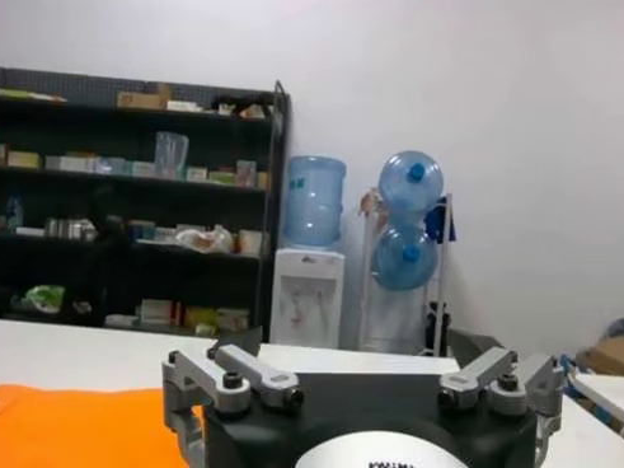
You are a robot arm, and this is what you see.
Let me know the depth of the spot at pixel 395,110.
=> About 2.11 m from the camera.
Tell me how far into the scene the spot at pixel 558,191 sits, measured from the camera.
=> Estimated at 2.08 m.
How far back from the lens is the spot at pixel 538,349?
=> I'd say 2.11 m.
